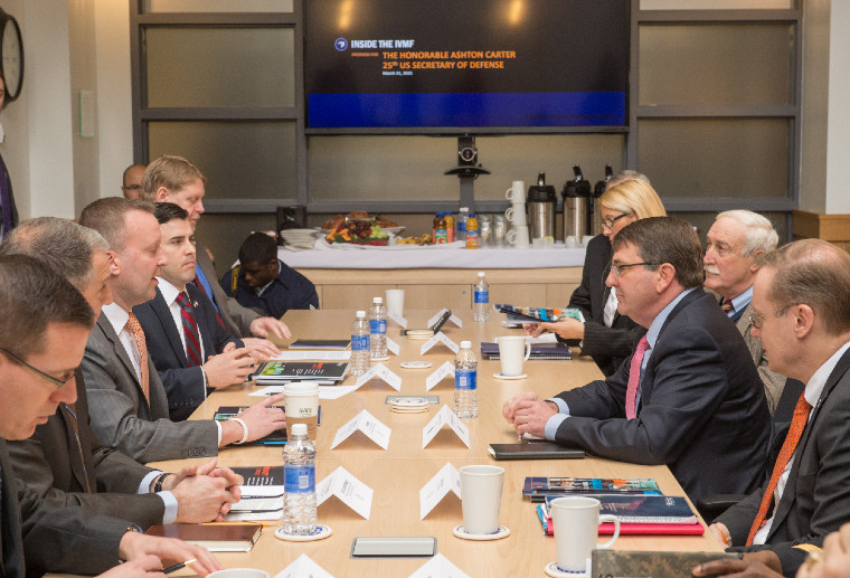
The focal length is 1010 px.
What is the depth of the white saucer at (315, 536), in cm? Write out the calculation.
Edge pixels: (274, 535), (332, 531)
Real size ≈ 10.3 cm
Size in pixels = √((332 - 274)² + (535 - 531)²) = 58 px
Depth = focal length × real size / size in pixels = 1010 × 10.3 / 58 = 179.4 cm
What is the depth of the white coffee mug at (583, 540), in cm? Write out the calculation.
Edge pixels: (584, 496), (584, 574)
Real size ≈ 12.4 cm
Size in pixels = 574 - 496 = 78 px
Depth = focal length × real size / size in pixels = 1010 × 12.4 / 78 = 160.6 cm
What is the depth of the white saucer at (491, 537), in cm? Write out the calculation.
Edge pixels: (452, 532), (510, 534)
Real size ≈ 10.2 cm
Size in pixels = √((510 - 452)² + (534 - 532)²) = 58 px
Depth = focal length × real size / size in pixels = 1010 × 10.2 / 58 = 177.6 cm
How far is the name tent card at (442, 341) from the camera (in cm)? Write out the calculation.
Edge pixels: (420, 348), (458, 346)
Real size ≈ 14.3 cm
Size in pixels = √((458 - 420)² + (348 - 346)²) = 38 px
Depth = focal length × real size / size in pixels = 1010 × 14.3 / 38 = 380.1 cm
